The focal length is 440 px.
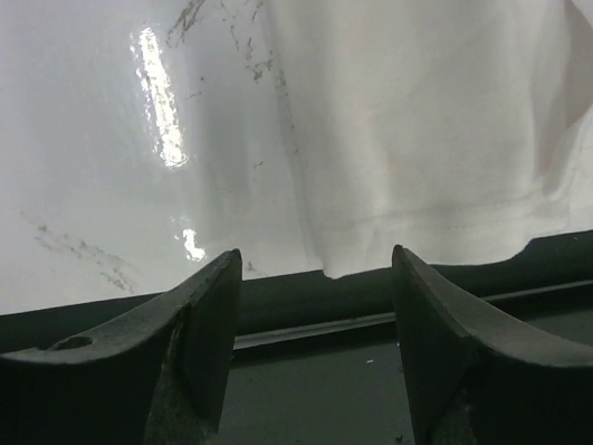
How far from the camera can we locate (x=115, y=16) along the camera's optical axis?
13.8cm

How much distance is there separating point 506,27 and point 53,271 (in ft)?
0.618

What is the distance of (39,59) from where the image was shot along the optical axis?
0.463 ft

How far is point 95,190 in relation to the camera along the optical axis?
0.520ft

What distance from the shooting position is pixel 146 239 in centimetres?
16.7

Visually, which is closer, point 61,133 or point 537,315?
point 61,133

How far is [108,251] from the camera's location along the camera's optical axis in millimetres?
168

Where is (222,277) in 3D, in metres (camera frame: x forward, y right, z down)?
(0.123, -0.020, 0.015)

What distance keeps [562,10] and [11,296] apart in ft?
0.750

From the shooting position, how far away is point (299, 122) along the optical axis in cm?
15.5

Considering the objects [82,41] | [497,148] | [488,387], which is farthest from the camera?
[497,148]

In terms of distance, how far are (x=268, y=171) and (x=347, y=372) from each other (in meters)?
0.099

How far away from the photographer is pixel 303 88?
0.494ft

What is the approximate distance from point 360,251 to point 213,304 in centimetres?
7.9

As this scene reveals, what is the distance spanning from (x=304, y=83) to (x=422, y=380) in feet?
0.332

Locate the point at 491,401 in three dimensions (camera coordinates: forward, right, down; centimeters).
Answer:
(6.4, 2.9, 2.7)

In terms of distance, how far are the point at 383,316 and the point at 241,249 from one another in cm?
6.9

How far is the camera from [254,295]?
0.592 ft

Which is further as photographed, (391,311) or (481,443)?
(391,311)

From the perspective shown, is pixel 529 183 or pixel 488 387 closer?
pixel 488 387

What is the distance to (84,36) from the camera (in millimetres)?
139

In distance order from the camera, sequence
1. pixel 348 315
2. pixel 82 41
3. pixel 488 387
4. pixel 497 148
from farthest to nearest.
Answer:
1. pixel 348 315
2. pixel 497 148
3. pixel 82 41
4. pixel 488 387

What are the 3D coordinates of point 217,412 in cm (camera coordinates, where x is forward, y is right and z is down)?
(11.9, -2.1, 5.0)
